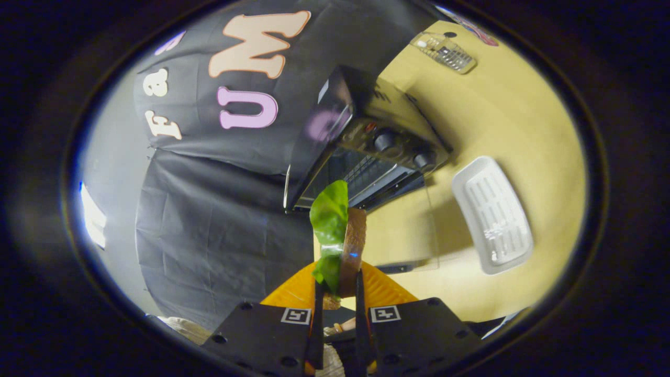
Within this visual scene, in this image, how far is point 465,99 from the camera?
0.205 m

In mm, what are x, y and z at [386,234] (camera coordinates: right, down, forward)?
(107, 100, 366)

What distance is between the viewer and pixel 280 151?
3.035 feet

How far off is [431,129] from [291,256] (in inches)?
42.01

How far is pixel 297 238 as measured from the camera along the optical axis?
1.059 meters

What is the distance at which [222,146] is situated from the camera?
0.820 m

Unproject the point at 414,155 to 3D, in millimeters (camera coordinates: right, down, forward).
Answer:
(103, -63, 214)

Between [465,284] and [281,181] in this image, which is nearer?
[465,284]

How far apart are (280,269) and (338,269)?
3.428ft

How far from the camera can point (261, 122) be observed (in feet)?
2.279

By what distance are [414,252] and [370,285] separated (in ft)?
0.777

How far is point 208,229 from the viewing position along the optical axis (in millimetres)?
842

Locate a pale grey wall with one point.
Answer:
(113,173)

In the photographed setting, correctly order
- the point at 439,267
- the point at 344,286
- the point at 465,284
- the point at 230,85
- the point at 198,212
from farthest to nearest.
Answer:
the point at 198,212 → the point at 230,85 → the point at 439,267 → the point at 465,284 → the point at 344,286

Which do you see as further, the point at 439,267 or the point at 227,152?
the point at 227,152

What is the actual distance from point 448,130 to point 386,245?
0.305 m

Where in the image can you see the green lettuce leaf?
[329, 214]

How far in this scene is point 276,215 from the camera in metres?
1.044

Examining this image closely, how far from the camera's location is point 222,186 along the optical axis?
0.933 m

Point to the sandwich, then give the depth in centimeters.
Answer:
(348, 251), 11.5 centimeters

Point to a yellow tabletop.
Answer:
[502, 120]
